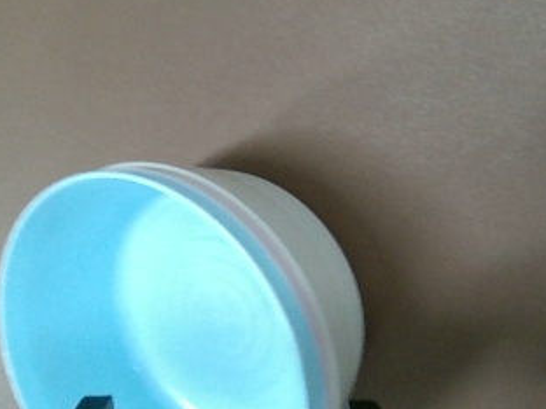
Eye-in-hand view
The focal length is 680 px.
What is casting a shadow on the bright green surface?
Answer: The surface is actually brown, and the stacked bowls are casting the shadow on it.
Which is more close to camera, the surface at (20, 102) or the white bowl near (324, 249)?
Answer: white bowl near (324, 249)
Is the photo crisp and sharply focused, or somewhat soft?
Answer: The photo is somewhat soft and blurry.
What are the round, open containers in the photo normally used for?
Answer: They are normally used for holding or serving food.
